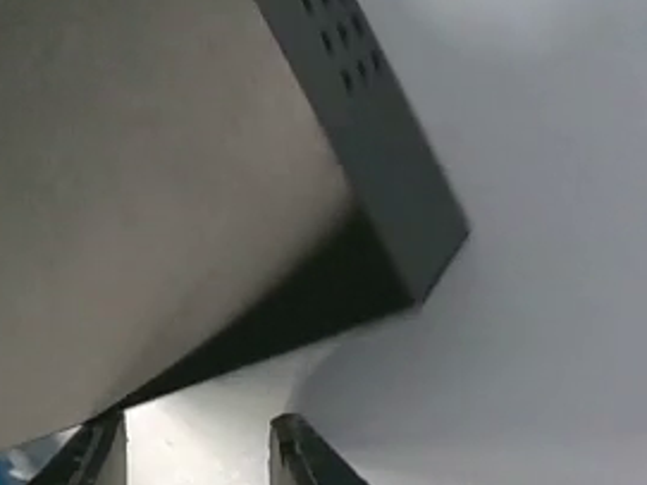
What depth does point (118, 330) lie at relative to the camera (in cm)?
12.9

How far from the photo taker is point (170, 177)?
0.116 meters

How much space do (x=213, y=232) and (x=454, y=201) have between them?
33 millimetres

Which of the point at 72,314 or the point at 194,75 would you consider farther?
the point at 72,314

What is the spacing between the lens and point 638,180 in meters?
0.120

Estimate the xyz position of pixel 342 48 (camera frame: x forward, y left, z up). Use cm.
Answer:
(11.6, -0.2, 2.3)

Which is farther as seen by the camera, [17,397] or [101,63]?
[17,397]

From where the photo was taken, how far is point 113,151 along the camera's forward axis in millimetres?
118

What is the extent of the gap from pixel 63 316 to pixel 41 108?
0.031 metres

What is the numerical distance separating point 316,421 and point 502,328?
0.036 metres

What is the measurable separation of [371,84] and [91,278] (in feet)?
0.149

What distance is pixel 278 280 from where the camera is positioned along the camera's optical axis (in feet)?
0.381

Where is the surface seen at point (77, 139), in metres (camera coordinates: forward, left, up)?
(0.119, 0.032, 0.013)

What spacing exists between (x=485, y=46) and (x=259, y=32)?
1.24 inches

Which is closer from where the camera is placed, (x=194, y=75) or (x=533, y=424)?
(x=194, y=75)

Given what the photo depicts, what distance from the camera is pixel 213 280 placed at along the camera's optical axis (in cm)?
12.0

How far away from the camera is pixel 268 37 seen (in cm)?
10.5

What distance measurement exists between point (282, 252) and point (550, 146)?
0.120 feet

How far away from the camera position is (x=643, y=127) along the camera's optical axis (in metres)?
0.118

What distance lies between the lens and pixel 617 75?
117mm

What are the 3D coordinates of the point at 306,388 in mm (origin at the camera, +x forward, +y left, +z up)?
(150, 3, -23)
